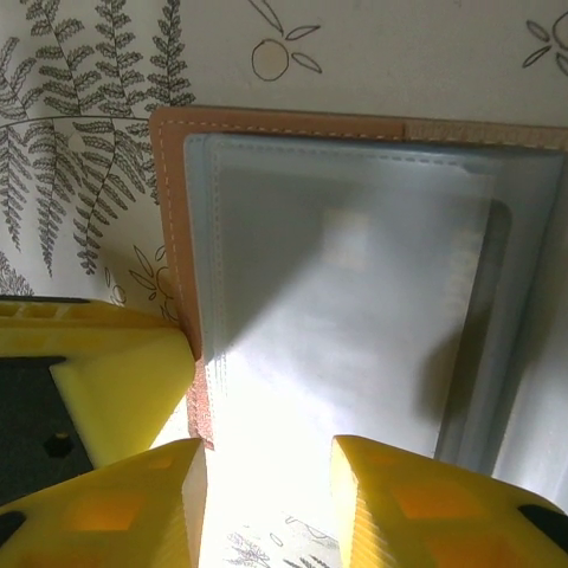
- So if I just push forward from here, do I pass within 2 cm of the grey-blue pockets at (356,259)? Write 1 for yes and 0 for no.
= 0
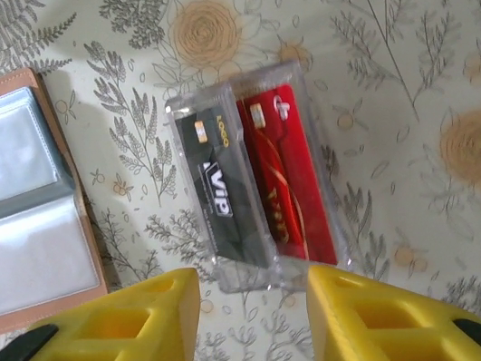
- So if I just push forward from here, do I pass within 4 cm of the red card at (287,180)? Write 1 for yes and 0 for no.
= 1
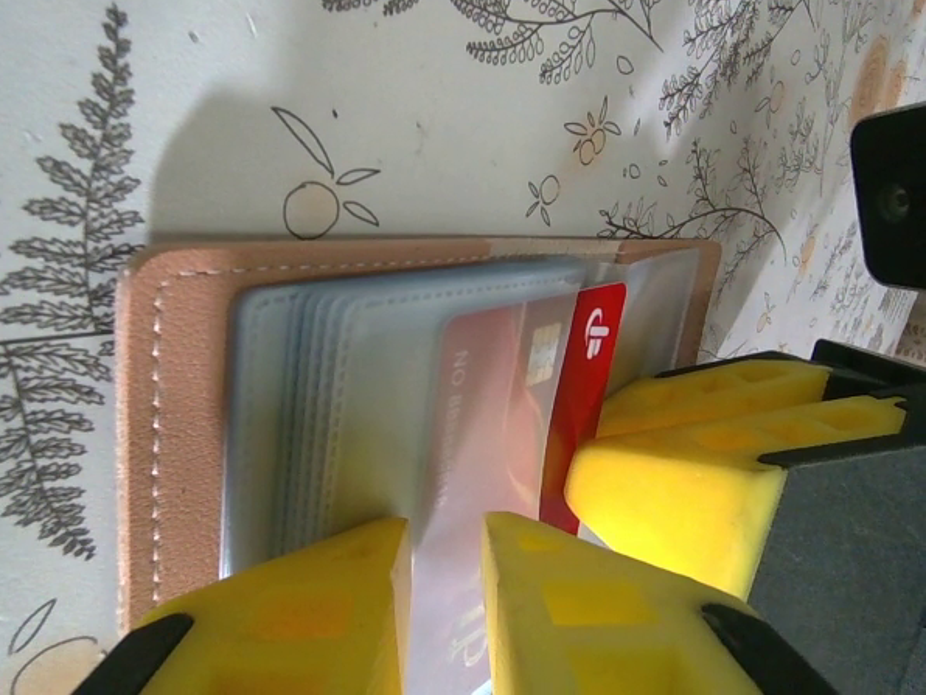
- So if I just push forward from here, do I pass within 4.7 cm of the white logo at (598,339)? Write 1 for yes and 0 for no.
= 1
